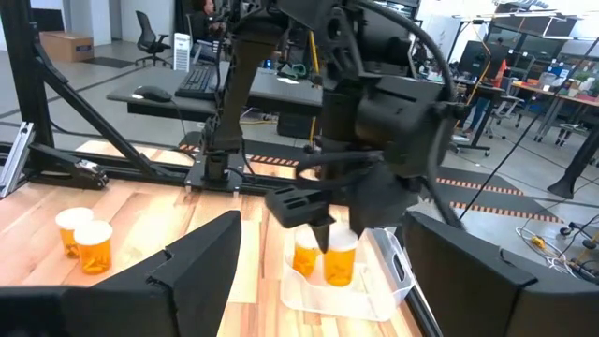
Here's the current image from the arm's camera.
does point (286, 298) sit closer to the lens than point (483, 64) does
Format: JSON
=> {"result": true}
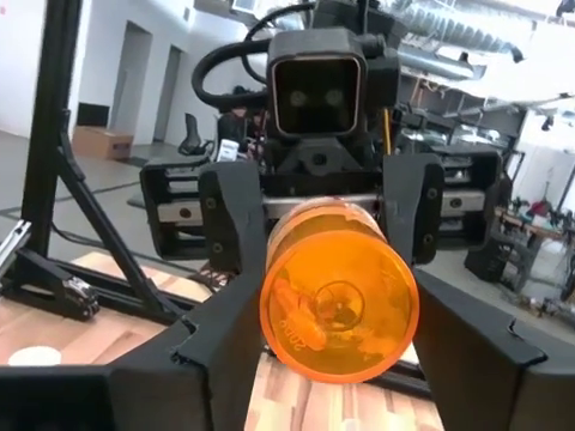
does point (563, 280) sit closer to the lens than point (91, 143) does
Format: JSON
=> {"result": true}
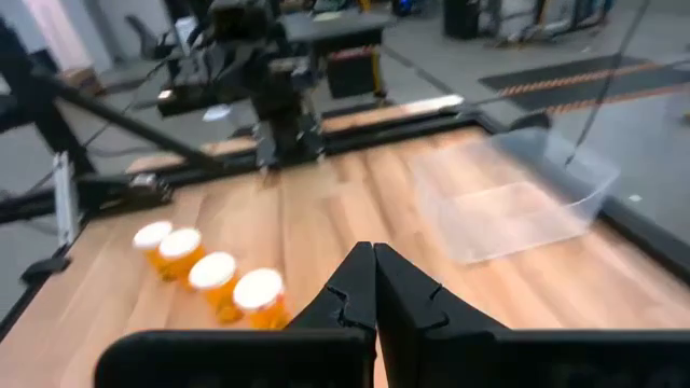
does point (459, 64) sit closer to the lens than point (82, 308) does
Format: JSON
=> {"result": false}
